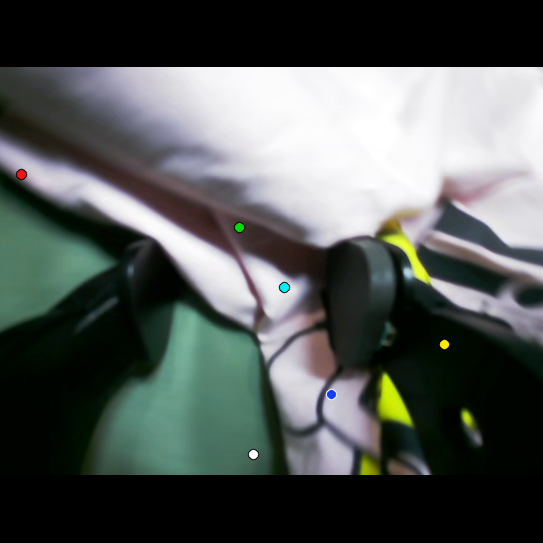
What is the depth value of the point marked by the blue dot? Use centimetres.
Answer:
Approximately 10.7 cm.
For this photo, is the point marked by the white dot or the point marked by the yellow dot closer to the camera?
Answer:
Closer: the point marked by the yellow dot
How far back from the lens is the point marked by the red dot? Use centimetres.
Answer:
Estimated at 9.1 cm.
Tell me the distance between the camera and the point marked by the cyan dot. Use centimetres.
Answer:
Estimated at 10.2 cm.
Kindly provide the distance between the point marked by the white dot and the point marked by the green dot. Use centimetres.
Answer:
Just about 7.9 cm.
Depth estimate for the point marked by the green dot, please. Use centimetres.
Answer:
Approximately 10.1 cm.
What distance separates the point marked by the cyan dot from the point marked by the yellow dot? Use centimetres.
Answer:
That's roughly 4.8 cm.
